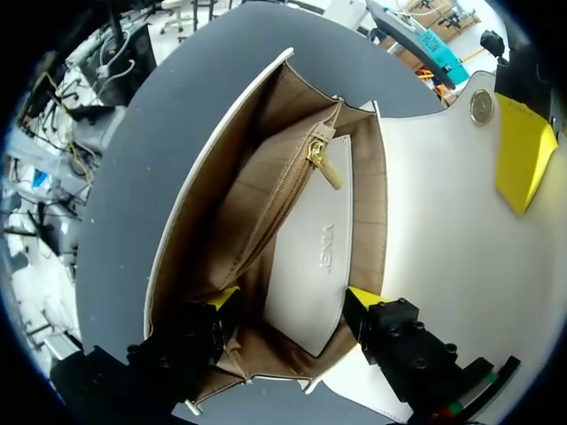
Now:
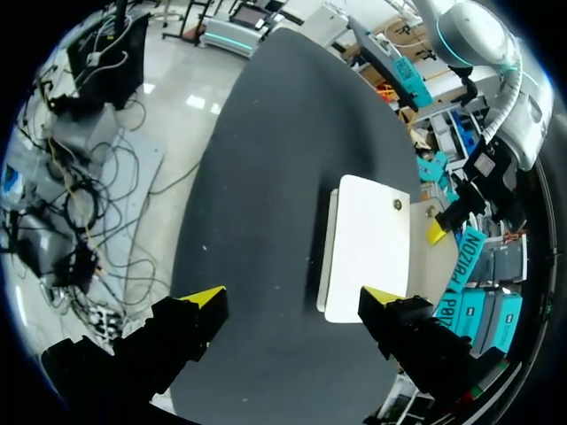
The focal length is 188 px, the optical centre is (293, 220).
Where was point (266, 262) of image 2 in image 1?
[139, 243]
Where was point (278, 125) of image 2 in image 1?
[192, 85]
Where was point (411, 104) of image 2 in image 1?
[447, 81]
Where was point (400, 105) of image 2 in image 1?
[436, 83]
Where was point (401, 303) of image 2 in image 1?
on the gripper
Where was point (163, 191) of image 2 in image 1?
hidden
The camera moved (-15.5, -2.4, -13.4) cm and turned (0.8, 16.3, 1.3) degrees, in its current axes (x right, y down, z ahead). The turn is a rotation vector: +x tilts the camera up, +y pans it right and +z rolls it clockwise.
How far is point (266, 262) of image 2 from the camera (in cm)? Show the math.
Match in image 1: (139, 243)
Lens distortion: too large to triangulate
Depth by eye ≈ 22.7 cm
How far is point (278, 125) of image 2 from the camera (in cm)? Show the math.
Match in image 1: (192, 85)
Lens distortion: too large to triangulate
Depth by eye ≈ 26.4 cm
